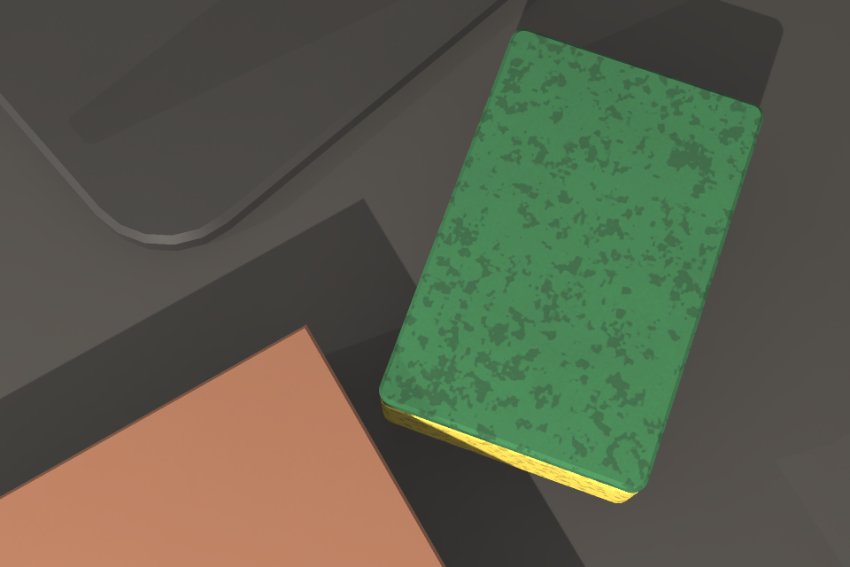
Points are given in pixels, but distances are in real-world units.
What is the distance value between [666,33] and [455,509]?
0.493 ft

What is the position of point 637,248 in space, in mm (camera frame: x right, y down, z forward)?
(54, -9, 338)

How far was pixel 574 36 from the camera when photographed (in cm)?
38.8

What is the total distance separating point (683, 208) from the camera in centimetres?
34.0

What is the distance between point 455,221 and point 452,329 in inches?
1.10

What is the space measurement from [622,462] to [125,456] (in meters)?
0.119

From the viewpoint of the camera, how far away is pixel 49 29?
1.240 ft

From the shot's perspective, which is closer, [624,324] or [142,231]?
[624,324]

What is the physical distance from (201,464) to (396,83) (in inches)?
4.86

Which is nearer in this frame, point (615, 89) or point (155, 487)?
point (155, 487)

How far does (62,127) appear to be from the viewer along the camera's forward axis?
370 mm

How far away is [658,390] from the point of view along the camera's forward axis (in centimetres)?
32.8

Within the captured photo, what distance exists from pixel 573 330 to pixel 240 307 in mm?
94

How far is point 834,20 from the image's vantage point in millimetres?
389

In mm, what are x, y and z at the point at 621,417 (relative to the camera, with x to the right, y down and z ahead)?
(48, 33, 327)

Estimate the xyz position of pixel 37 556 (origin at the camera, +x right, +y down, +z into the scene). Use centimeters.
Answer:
(-9.0, 6.4, 31.1)

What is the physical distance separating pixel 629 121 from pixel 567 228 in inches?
1.31

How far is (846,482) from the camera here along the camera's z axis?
1.162 feet

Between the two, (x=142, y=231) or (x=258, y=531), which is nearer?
(x=258, y=531)

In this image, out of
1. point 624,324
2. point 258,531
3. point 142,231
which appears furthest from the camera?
point 142,231

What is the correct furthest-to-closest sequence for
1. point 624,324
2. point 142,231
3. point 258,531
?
point 142,231, point 624,324, point 258,531

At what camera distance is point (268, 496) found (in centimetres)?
31.5

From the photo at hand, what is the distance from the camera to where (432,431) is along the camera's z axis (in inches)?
13.66
